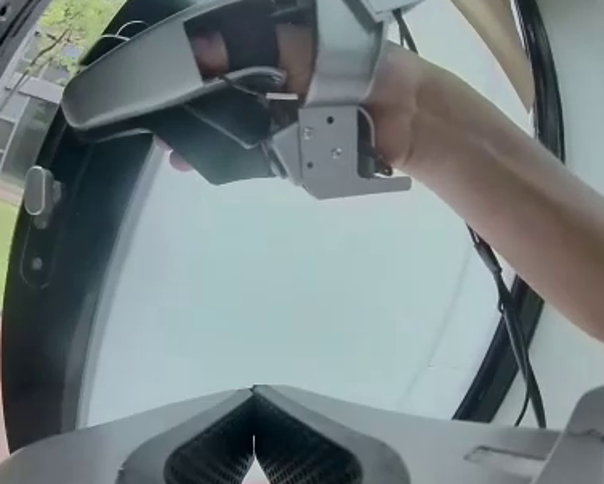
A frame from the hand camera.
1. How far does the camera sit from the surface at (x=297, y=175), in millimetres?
Roughly 131 mm.
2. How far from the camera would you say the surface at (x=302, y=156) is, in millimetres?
Roughly 127 mm.
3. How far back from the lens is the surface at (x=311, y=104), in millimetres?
Roughly 117 mm.
